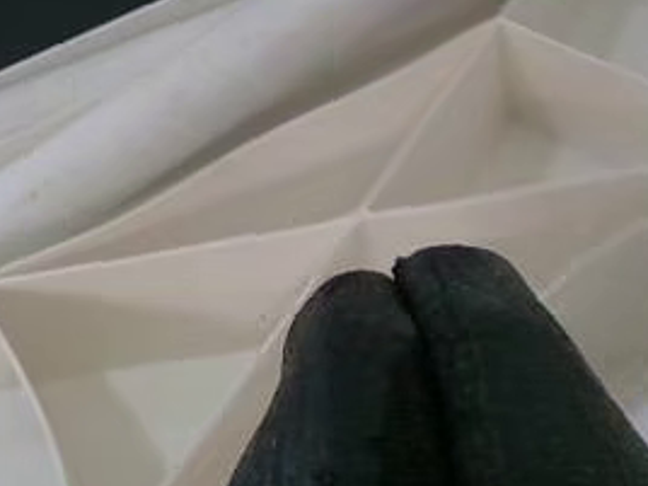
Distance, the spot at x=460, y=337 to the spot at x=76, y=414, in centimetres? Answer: 15.8 cm
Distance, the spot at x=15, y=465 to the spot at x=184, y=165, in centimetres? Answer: 9.3 cm
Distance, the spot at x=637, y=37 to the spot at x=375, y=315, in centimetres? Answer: 23.9 cm
